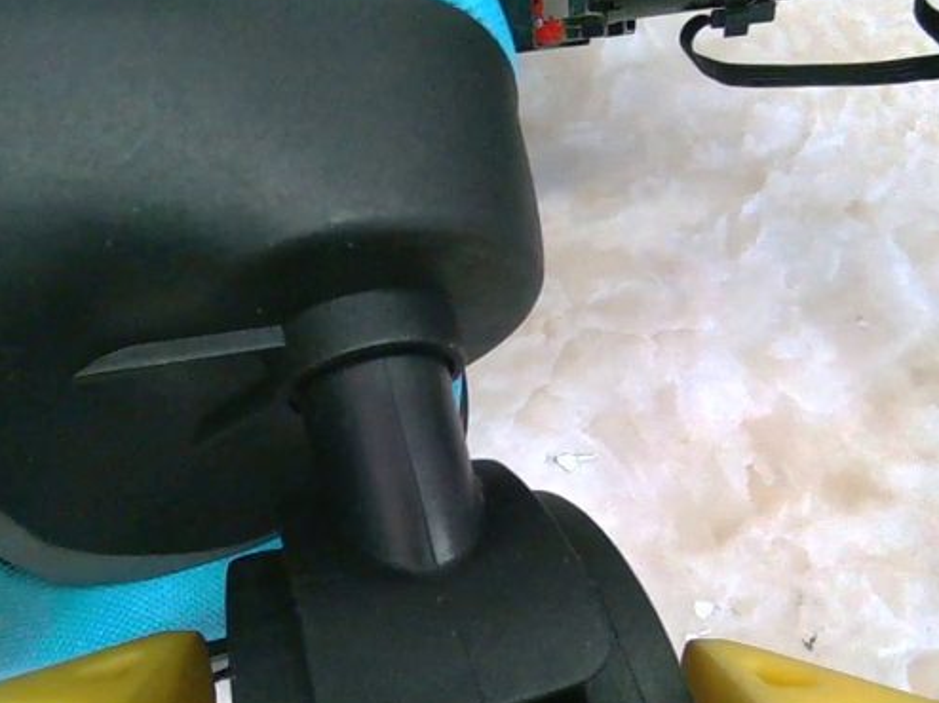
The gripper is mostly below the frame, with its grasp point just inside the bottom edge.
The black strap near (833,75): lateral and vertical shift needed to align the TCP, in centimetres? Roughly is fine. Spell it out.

Right twelve centimetres; up six centimetres.

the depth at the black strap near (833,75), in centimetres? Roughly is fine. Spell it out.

Twenty-four centimetres.

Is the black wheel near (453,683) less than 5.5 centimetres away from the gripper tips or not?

Yes.

